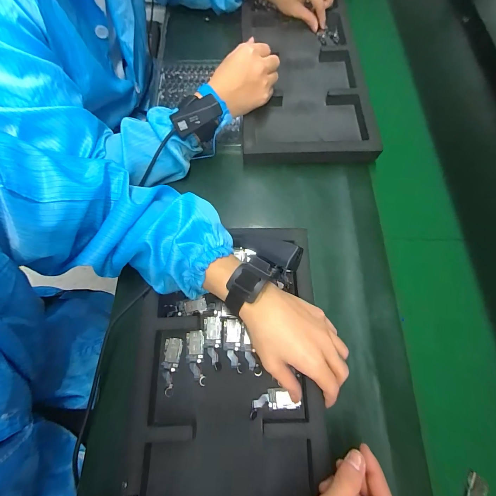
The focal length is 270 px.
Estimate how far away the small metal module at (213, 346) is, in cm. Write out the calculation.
Edges: (215, 316), (215, 370)
Real size ≈ 6.9 cm
Apparent size = 370 - 316 = 54 px
Distance = focal length * real size / apparent size = 270 * 6.9 / 54 = 34.5 cm
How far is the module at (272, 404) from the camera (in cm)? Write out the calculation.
Edges: (249, 415), (302, 403)
Real size ≈ 6.4 cm
Apparent size = sqrt((302 - 249)^2 + (415 - 403)^2) = 54 px
Distance = focal length * real size / apparent size = 270 * 6.4 / 54 = 32.0 cm
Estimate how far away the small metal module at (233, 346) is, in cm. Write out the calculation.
Edges: (232, 318), (232, 368)
Real size ≈ 6.3 cm
Apparent size = 368 - 318 = 50 px
Distance = focal length * real size / apparent size = 270 * 6.3 / 50 = 34.0 cm
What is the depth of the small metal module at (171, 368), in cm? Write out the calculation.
Edges: (175, 337), (165, 396)
Real size ≈ 7.4 cm
Apparent size = sqrt((175 - 165)^2 + (396 - 337)^2) = 60 px
Distance = focal length * real size / apparent size = 270 * 7.4 / 60 = 33.3 cm
